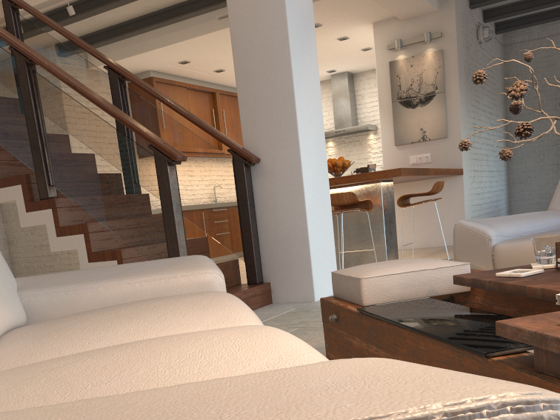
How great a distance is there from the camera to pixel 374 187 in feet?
21.6

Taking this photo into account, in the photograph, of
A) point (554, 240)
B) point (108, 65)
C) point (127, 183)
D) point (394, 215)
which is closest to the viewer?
point (554, 240)

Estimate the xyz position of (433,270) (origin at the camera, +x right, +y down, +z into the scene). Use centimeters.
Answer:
(53, 21, 225)

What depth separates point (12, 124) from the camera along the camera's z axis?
4.55 metres

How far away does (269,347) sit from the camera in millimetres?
1012

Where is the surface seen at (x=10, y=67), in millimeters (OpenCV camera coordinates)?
(-1788, -929, 4512)

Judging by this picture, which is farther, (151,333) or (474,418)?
(151,333)

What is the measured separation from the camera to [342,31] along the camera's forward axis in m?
8.94

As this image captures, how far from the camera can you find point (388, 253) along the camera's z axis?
6.59 metres

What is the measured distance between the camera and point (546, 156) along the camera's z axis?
10.9 m

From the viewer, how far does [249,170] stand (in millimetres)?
4780

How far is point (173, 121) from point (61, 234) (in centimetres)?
124

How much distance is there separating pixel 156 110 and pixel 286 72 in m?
1.08

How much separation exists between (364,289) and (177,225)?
6.47 ft

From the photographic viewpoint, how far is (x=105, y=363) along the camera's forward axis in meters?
1.03

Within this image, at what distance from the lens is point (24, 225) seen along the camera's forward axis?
451 centimetres

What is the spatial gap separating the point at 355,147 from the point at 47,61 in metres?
7.93

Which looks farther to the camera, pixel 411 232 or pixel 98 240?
pixel 411 232

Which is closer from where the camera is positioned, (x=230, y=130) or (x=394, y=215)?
(x=394, y=215)

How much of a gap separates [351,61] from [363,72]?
973 mm

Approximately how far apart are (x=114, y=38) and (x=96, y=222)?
4.48 m

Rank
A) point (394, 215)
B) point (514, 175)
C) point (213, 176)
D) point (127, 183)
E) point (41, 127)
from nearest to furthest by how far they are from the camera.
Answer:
point (127, 183) < point (41, 127) < point (213, 176) < point (394, 215) < point (514, 175)

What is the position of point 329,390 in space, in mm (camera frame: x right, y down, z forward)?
(37, 132, 465)
